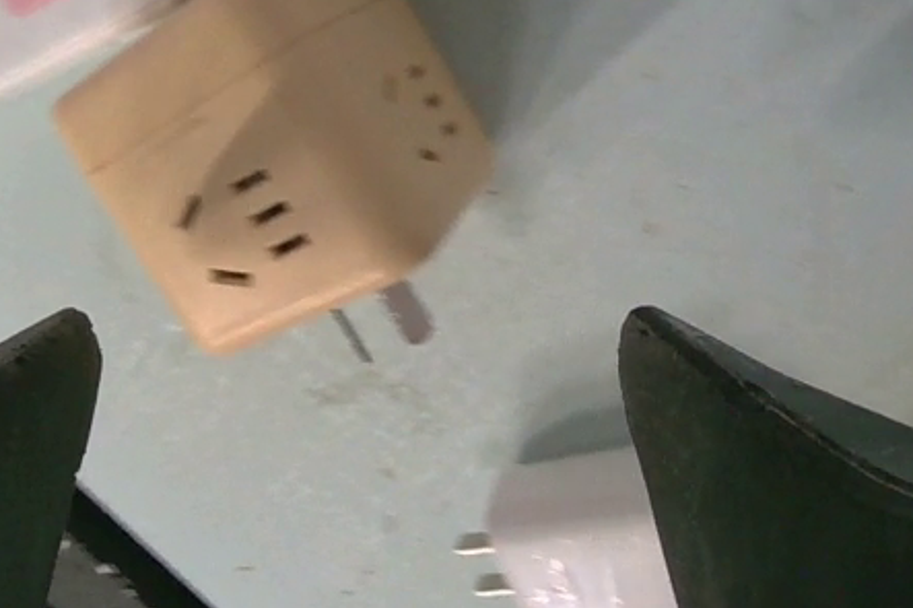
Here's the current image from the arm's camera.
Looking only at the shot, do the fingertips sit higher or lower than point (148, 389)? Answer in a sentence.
In the shot, the fingertips appear higher than point (148, 389).
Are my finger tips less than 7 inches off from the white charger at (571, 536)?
yes
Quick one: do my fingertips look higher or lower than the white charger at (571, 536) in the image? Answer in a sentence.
In the image, the fingertips appear higher than the white charger at (571, 536).
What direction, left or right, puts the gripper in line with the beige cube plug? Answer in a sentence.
With respect to the fingers, the beige cube plug is located on the left.
